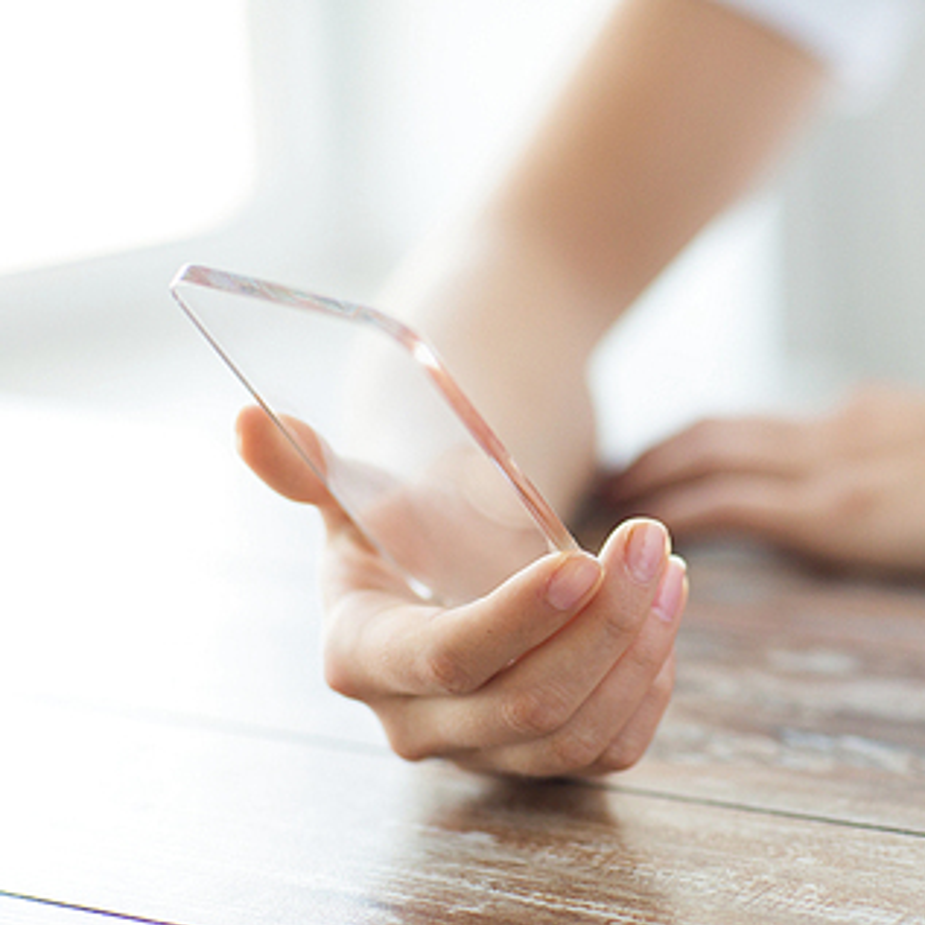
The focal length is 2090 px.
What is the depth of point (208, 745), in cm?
56.7
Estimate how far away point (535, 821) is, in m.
0.520
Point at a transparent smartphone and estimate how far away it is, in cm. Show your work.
Location: (374, 427)
Edges: (185, 266), (573, 550)
Size in the image = sqrt((573 - 185)^2 + (550 - 266)^2) = 481 px
Actual size ≈ 11.5 cm
Depth = focal length * actual size / size in the image = 2090 * 11.5 / 481 = 50.0 cm
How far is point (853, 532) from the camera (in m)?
0.730
